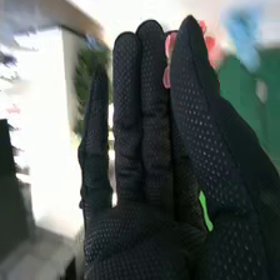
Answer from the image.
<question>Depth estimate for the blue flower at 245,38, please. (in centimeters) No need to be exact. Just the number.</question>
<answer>15</answer>
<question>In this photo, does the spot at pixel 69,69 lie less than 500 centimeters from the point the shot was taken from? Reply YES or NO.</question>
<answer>YES</answer>
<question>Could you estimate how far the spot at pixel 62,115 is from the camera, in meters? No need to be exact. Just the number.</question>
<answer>2.63</answer>
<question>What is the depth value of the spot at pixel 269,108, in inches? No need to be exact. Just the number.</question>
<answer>25</answer>
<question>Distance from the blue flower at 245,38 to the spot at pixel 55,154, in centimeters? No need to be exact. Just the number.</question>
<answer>318</answer>
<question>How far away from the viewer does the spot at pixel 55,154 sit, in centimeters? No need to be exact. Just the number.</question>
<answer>276</answer>
